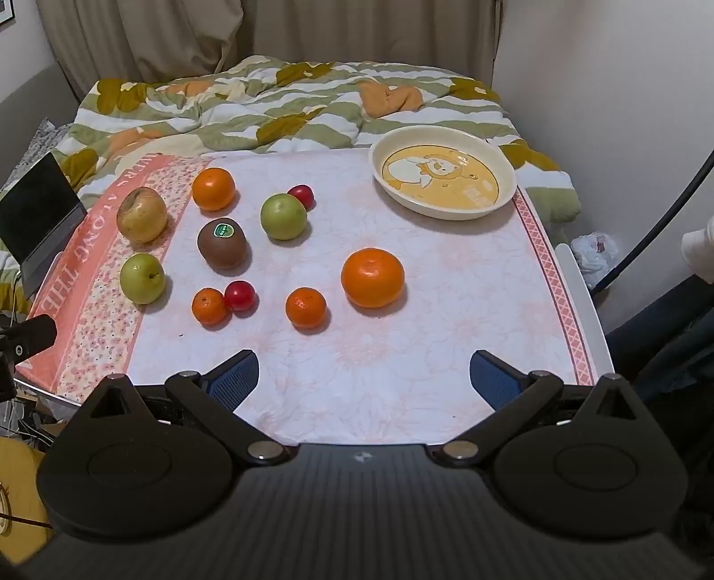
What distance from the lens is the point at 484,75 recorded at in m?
1.253

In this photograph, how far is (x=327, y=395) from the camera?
27.1 cm

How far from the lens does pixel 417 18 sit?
3.771ft

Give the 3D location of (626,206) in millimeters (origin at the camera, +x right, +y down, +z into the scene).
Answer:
(669, -172, 635)

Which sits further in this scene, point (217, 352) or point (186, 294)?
point (186, 294)

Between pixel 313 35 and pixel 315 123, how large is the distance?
2.701 ft

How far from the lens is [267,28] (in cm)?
113.9

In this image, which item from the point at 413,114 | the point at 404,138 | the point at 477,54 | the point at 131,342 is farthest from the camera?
the point at 477,54

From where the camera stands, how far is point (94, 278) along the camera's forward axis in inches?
13.33

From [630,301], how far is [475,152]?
0.595 metres

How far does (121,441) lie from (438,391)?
262 mm

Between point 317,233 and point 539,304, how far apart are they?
0.260m

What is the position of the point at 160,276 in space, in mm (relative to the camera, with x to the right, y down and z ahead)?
(-216, 2, 313)

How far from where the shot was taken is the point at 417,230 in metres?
0.386

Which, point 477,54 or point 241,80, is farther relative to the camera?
point 477,54

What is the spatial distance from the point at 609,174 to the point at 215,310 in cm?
93.9

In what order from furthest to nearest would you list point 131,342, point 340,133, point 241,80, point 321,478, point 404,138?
point 241,80, point 340,133, point 404,138, point 131,342, point 321,478

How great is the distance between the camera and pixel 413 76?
111.7 cm

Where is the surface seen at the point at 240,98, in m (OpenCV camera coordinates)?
(-0.430, -0.624, 1.009)

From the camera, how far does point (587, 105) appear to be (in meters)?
0.702

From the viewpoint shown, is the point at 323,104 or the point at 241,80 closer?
the point at 323,104

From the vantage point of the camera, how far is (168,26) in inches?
37.30

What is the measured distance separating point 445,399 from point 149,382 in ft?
0.913
